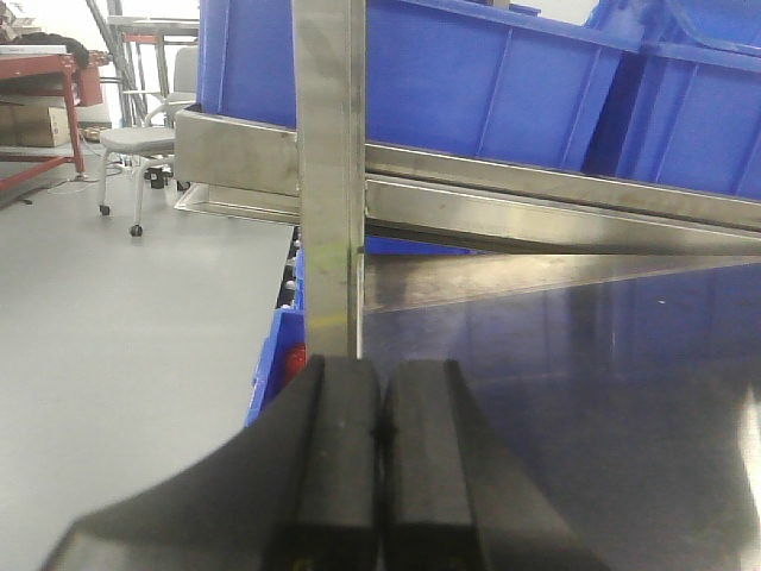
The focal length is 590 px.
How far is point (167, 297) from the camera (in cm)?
221.9
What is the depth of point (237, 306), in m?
2.16
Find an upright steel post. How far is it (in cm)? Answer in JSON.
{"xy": [329, 179], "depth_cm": 55.9}
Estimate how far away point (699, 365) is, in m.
0.40
